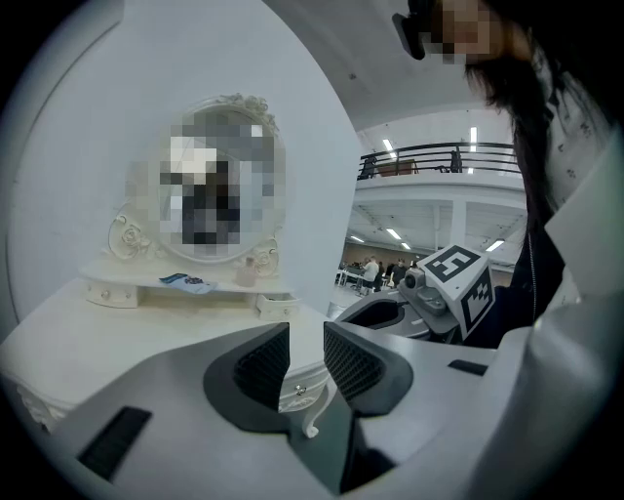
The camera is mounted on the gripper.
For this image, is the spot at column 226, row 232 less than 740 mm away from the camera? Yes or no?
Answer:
yes
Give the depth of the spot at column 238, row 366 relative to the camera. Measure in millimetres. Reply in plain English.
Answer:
The depth is 64 mm.
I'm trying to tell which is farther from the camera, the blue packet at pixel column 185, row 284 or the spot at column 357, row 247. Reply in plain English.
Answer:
The spot at column 357, row 247 is farther.
